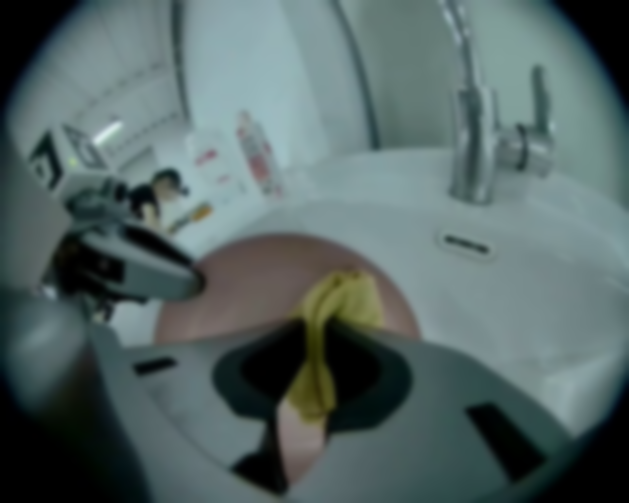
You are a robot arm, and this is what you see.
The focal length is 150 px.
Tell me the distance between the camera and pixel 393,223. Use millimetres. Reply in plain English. The depth at pixel 393,223 is 148 millimetres.
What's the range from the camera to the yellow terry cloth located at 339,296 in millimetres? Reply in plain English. From the lens, the yellow terry cloth located at 339,296 is about 108 millimetres away.
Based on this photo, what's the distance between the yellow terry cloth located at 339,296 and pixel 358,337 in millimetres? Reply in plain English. The estimated distance from pixel 358,337 to the yellow terry cloth located at 339,296 is 39 millimetres.
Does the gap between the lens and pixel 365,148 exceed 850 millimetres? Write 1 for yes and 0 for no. 0
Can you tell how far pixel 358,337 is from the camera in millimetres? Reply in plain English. Pixel 358,337 appears at a camera distance of 71 millimetres.
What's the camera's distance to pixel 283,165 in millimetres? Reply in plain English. The picture puts pixel 283,165 at a depth of 422 millimetres.
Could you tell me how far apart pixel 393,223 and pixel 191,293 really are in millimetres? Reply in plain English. distance from pixel 393,223 to pixel 191,293 is roughly 202 millimetres
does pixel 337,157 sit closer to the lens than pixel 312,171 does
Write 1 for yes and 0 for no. 1
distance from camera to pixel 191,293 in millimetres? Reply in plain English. From the viewpoint of this photo, pixel 191,293 is 96 millimetres away.
